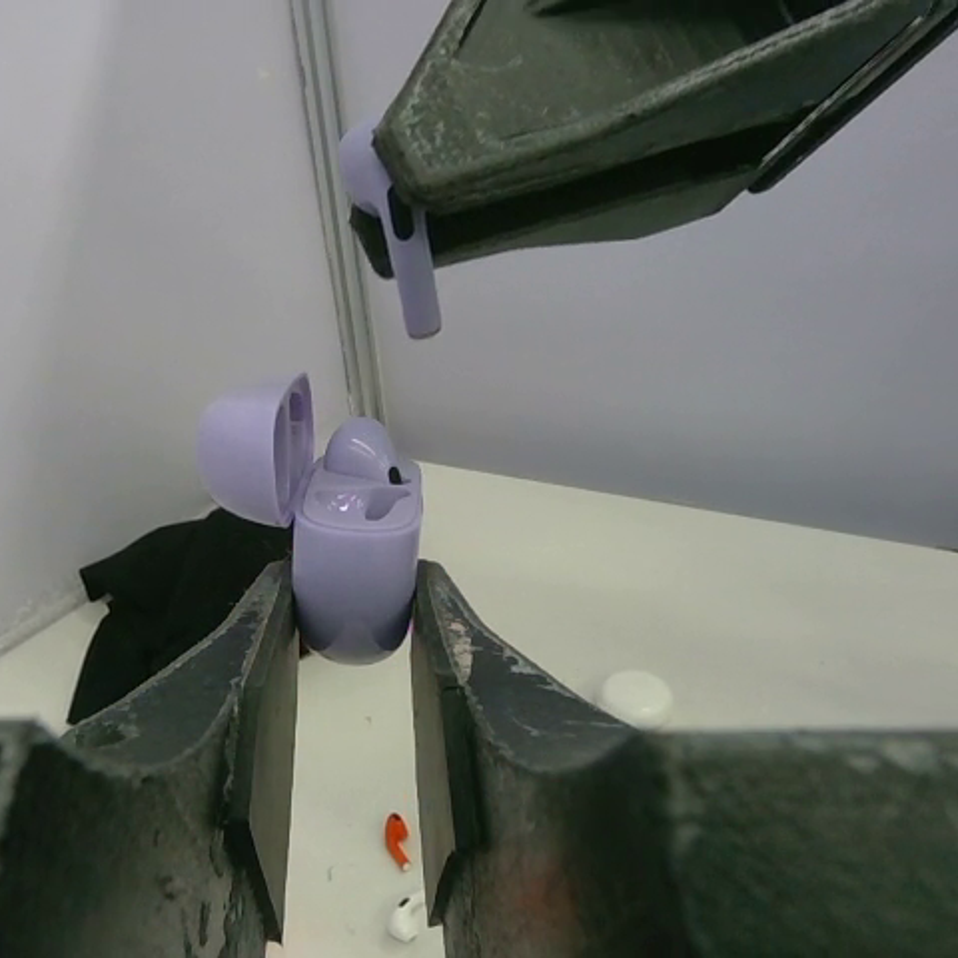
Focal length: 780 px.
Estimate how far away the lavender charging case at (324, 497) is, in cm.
12.6
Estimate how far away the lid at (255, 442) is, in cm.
12.9
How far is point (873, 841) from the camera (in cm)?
3.1
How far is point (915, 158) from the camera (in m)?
0.609
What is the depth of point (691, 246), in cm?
73.4
